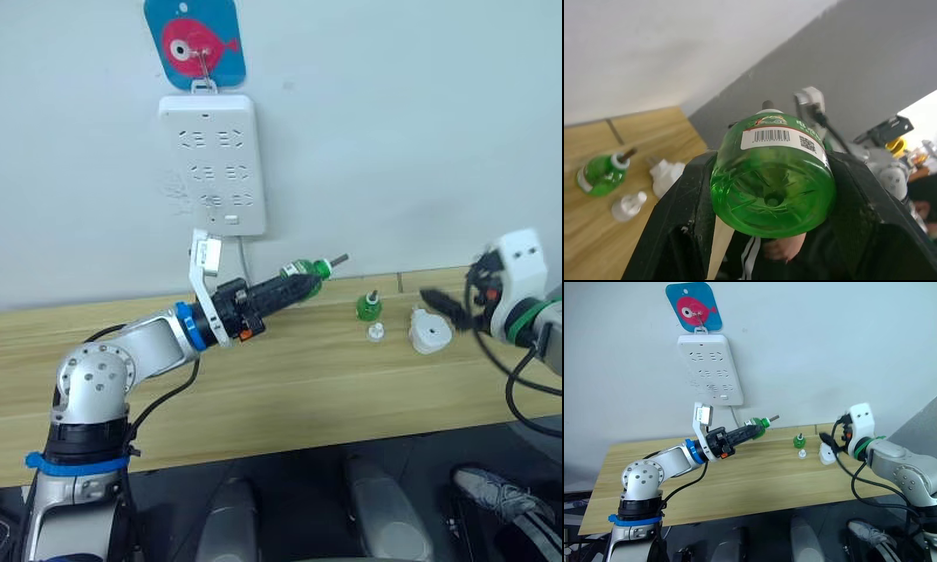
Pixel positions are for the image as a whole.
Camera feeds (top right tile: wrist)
Question: What's the actual width across the green bottle at (773,175) in inches? Reply in plain English.
Answer: 1.7 inches

